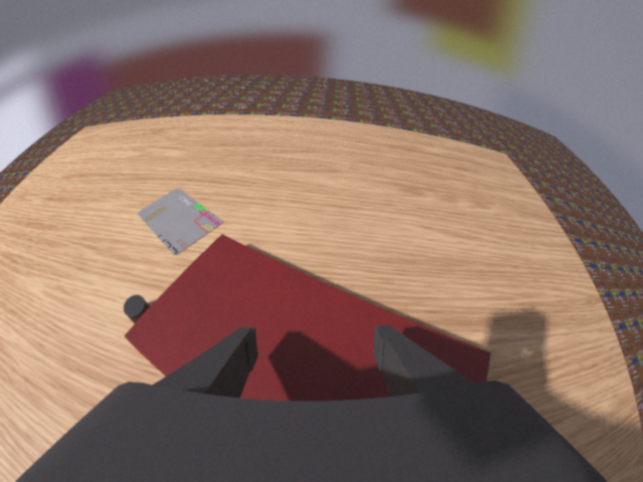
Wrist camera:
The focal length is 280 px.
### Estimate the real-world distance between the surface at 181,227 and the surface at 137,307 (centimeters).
9.3

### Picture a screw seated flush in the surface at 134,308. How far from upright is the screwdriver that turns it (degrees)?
1

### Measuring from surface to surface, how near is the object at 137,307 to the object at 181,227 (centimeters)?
5.0

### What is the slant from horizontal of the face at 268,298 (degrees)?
0

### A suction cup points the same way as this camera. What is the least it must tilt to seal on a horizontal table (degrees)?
44

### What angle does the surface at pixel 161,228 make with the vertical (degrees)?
90

